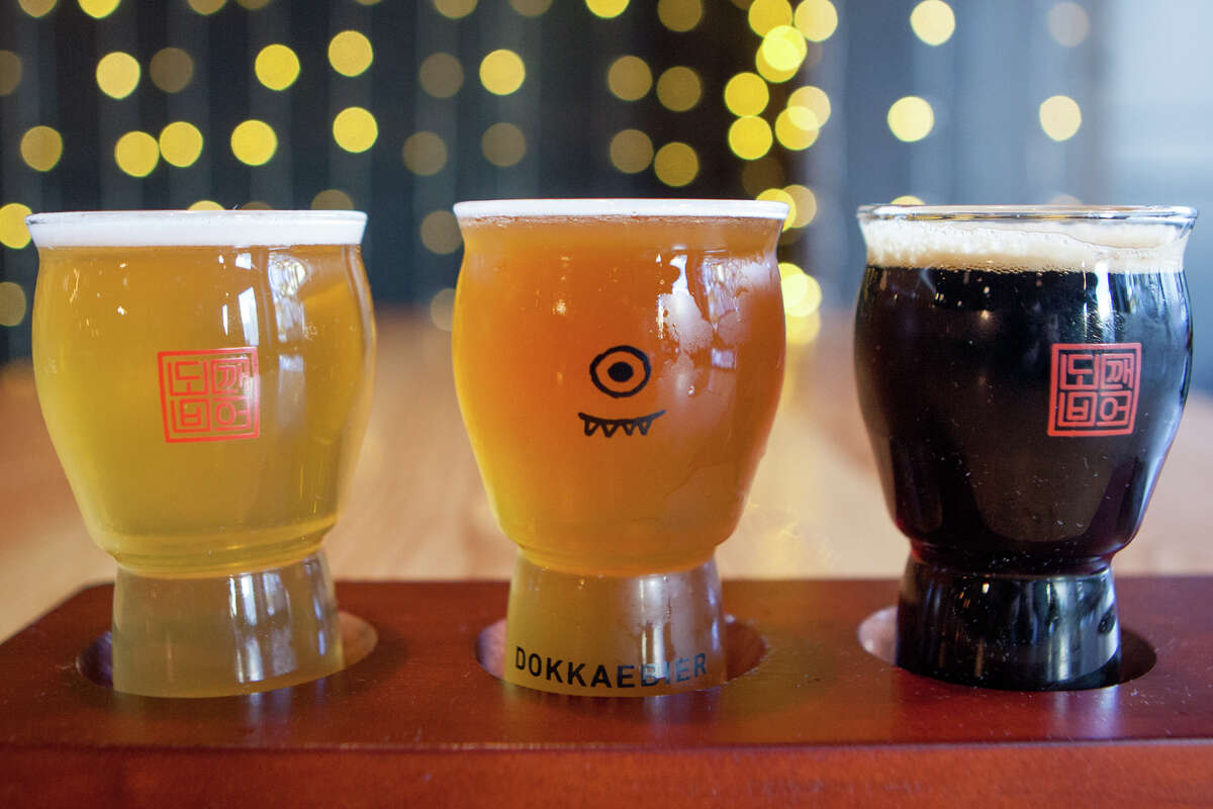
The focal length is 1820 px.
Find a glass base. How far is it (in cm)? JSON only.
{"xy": [224, 631], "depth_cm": 34.6}
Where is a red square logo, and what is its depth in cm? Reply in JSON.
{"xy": [210, 394], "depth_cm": 32.8}
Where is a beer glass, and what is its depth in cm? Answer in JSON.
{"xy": [617, 422], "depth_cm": 32.4}
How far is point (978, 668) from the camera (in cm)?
34.6
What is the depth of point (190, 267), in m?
0.326
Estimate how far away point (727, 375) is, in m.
0.327
